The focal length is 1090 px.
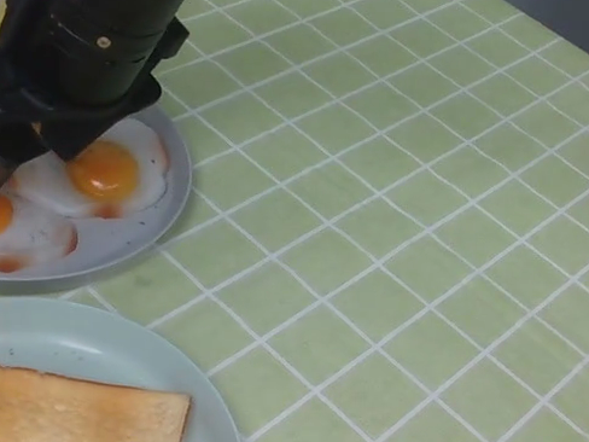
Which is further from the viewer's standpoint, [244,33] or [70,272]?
[244,33]

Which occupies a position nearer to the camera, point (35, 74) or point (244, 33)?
point (35, 74)

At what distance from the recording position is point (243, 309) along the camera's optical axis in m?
0.569

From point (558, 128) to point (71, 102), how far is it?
393mm

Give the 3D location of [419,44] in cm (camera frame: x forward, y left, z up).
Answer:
(81.0, -9.4, 13.3)

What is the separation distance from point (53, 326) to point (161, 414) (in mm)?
74

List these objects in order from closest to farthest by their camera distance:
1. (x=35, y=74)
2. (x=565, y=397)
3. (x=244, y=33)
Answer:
(x=35, y=74), (x=565, y=397), (x=244, y=33)

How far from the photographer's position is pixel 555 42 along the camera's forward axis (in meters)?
0.861

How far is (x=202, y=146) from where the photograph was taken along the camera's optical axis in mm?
665

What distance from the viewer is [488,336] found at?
593 mm

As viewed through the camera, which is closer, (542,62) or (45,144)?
(45,144)

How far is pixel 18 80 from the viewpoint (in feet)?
1.608

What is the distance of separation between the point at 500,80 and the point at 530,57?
0.053 metres

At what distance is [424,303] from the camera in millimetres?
601

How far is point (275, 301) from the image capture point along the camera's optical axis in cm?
57.8

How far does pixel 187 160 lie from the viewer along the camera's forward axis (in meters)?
0.615

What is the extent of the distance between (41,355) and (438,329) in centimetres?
20.9

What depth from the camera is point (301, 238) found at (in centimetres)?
62.1

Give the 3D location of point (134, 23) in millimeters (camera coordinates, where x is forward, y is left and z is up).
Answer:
(460, 68, 84)

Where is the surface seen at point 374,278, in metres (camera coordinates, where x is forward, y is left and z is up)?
(0.608, -0.045, -0.032)

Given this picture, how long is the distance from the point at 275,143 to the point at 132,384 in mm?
224

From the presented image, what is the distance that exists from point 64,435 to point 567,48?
553 mm

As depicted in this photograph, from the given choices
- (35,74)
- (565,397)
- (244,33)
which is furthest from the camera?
(244,33)
